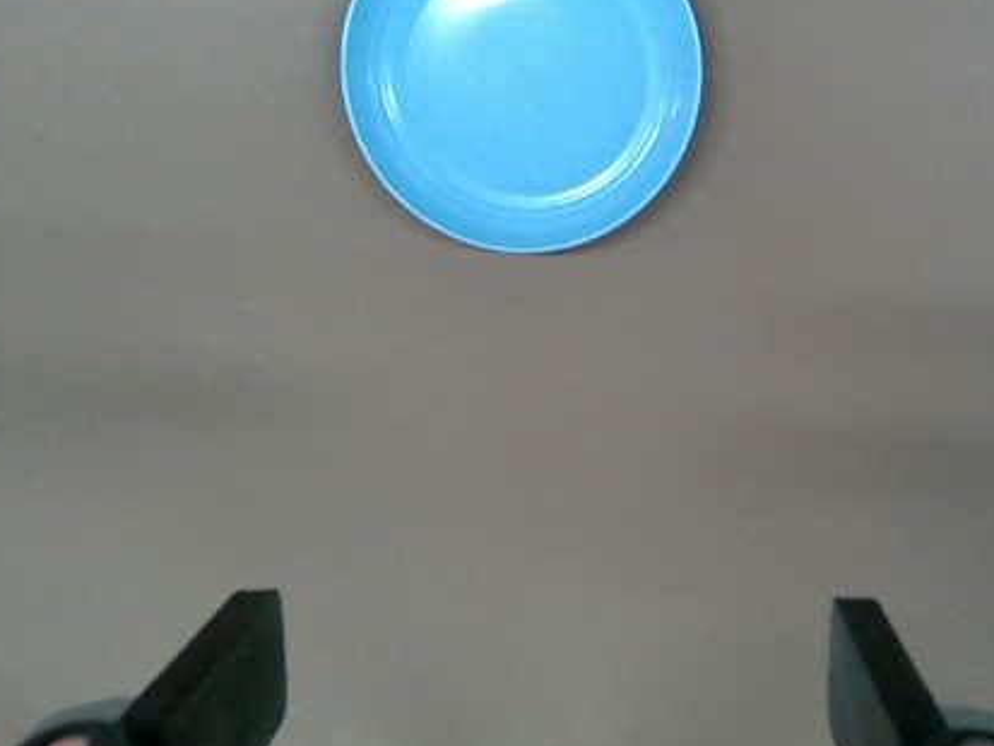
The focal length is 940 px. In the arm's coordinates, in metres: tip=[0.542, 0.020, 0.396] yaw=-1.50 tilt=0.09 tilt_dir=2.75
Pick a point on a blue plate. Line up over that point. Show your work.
Blue plate: at (521, 42)
Where the gripper would land: (628, 251)
Offset right in the picture ≈ -0.059 m
Offset up in the picture ≈ 0.121 m
Picture right, in the arm's axes = (cos(yaw), sin(yaw)) = (cos(-1.50), sin(-1.50)) = (0.071, -0.997)
Picture up, in the arm's axes = (-sin(yaw), cos(yaw)) = (0.997, 0.071)
Move = offset right × picture right + offset up × picture up = -0.059 × (0.071, -0.997) + 0.121 × (0.997, 0.071) = (0.116, 0.067) m
Goal = tip + move = (0.542, 0.020) + (0.116, 0.067) = (0.658, 0.087) m
Length of the move = √(0.116² + 0.067²) = 0.134 m
Lined up before the move (within 0.02 m)? 0.134 ≥ 0.02, so no
